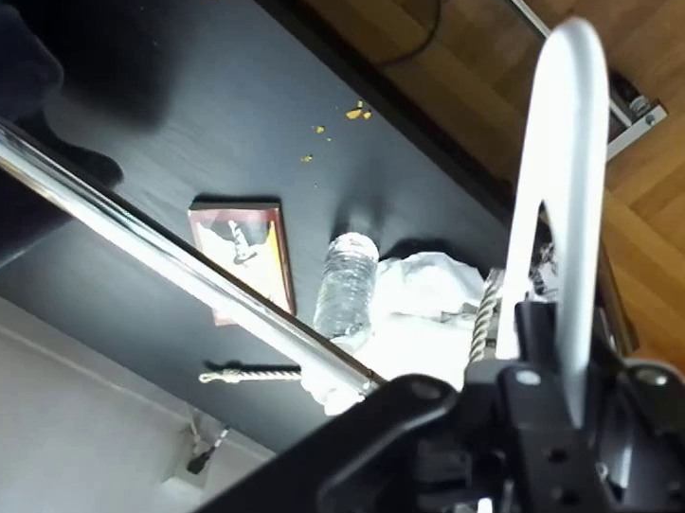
Let me know how far beyond the surface at (384, 472) the surface at (136, 161) sits along the viewing direction. (in millimetres) Roughly is fine. By about 713 mm.
How far away from the viewer does the surface at (45, 157) sit in millimetres? Roughly is fine. Estimated at 352 mm.
How far back from the lens is the surface at (654, 102) in millimetres? Roughly is fine. I'd estimate 1051 mm.
Is the surface at (550, 353) farther from the camera than the surface at (43, 49), or is it the other way around? It's the surface at (43, 49).
What distance separates the surface at (550, 353) from the surface at (400, 426) in millimetres? Roughly is fine. About 45 mm apart.
Is the surface at (400, 426) out past 59 mm from the camera? yes
What's the length of the vector from the surface at (45, 157) to the surface at (136, 161) in millimetres? Roughly is fine. About 477 mm, straight-line.
